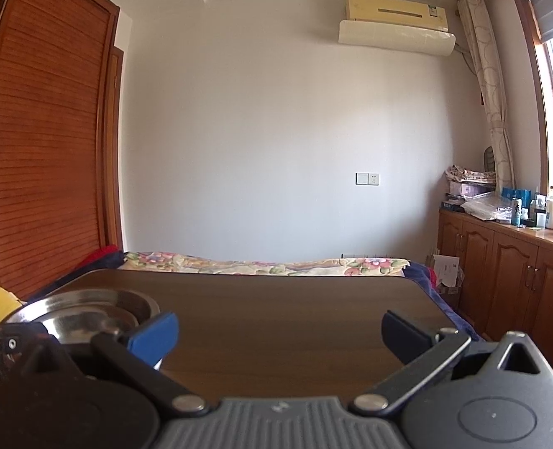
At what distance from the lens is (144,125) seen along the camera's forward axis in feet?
7.184

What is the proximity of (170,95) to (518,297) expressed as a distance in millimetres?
2577

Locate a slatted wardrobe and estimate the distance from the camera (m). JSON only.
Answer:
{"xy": [29, 154], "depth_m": 0.831}

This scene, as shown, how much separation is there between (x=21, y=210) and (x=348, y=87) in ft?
6.776

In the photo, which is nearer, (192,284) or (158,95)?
(192,284)

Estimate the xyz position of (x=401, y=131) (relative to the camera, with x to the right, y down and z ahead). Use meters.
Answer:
(0.887, -0.674, 2.017)

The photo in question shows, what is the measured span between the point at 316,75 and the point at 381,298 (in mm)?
1974

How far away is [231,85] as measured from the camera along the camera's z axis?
6.857 ft

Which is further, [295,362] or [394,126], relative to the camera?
[394,126]

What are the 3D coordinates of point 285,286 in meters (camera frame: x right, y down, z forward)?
(0.016, 0.103, 0.509)

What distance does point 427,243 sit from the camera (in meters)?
2.104

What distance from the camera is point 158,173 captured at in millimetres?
2235

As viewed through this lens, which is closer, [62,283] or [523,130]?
[62,283]

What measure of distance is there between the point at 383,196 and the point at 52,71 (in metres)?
2.092

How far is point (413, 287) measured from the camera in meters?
0.487

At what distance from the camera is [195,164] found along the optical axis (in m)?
2.199

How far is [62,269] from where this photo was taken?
40.54 inches

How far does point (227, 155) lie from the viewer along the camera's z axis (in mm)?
2167
